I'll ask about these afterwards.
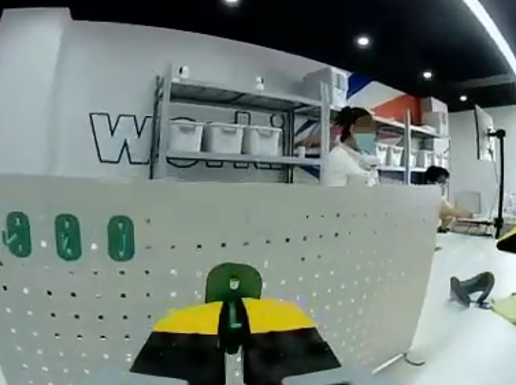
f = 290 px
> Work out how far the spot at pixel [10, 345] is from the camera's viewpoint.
Approximately 7.6 in.
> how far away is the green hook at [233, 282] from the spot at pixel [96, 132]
Approximately 103.5 in.
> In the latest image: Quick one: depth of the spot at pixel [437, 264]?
Approximately 43.4 in.
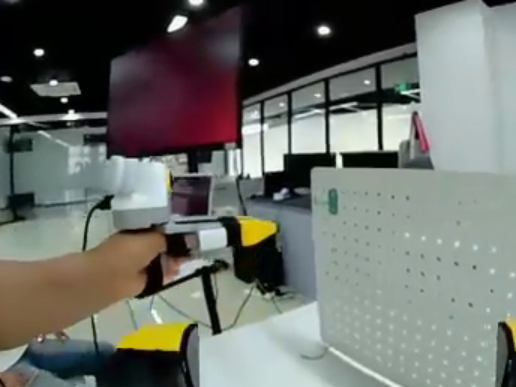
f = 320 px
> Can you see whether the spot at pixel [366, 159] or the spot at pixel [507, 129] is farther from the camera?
The spot at pixel [366, 159].
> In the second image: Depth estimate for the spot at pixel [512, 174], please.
Approximately 9.8 in.
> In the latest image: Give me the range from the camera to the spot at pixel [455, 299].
Approximately 12.7 in.
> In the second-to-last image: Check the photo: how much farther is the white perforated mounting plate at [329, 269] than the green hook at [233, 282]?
Approximately 9.5 in.
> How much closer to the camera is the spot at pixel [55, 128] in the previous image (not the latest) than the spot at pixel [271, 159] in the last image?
154.1 in.
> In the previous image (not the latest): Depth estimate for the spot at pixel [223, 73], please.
Approximately 109.6 in.
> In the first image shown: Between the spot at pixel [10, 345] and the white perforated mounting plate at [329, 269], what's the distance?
Approximately 15.7 in.
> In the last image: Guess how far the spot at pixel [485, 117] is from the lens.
Approximately 78.0 in.
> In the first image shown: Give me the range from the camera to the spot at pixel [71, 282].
Approximately 8.9 in.
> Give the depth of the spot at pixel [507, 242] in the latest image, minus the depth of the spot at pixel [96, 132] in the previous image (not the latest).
-78.7 in.
